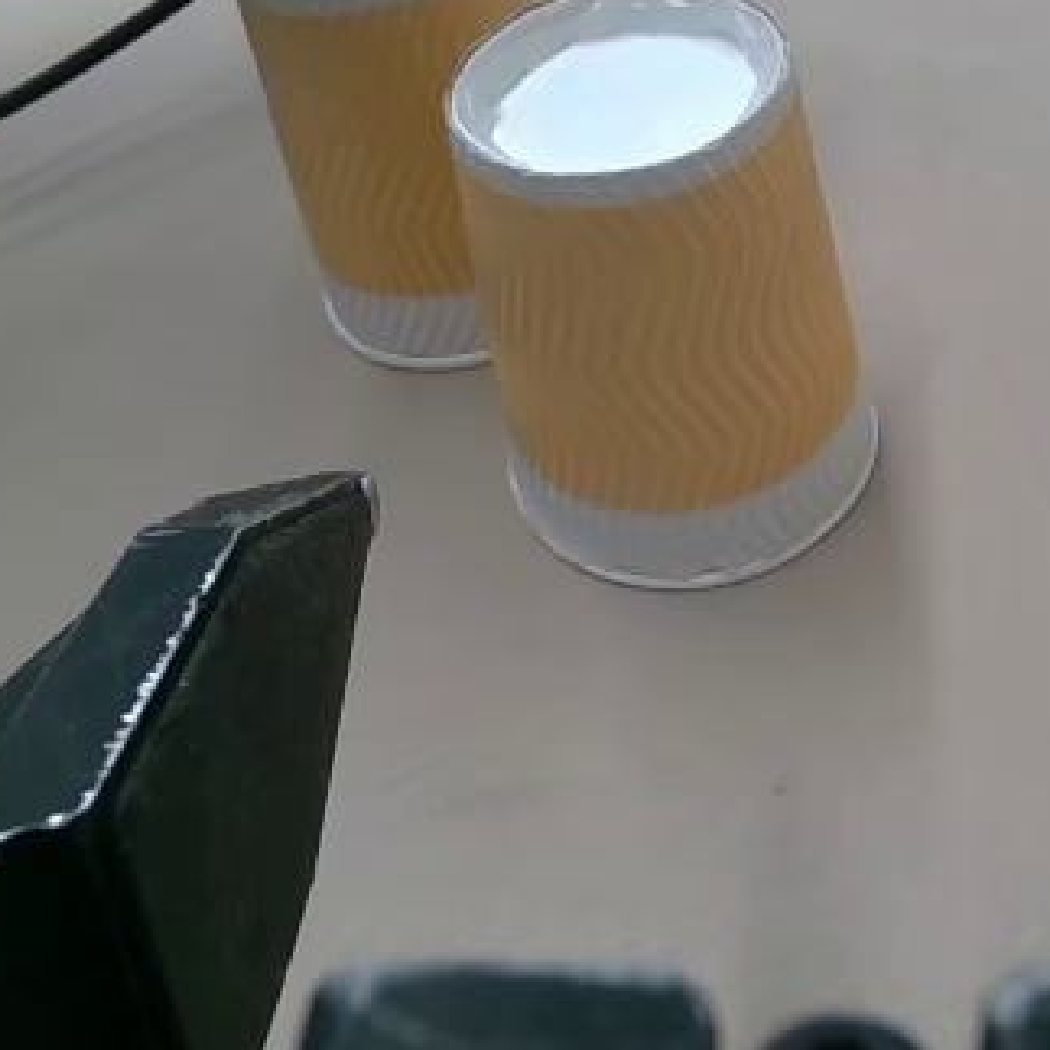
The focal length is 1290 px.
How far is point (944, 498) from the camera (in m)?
0.245
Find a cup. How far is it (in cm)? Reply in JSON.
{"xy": [658, 271], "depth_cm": 18.6}
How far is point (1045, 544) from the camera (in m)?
0.236
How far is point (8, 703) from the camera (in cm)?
6.5
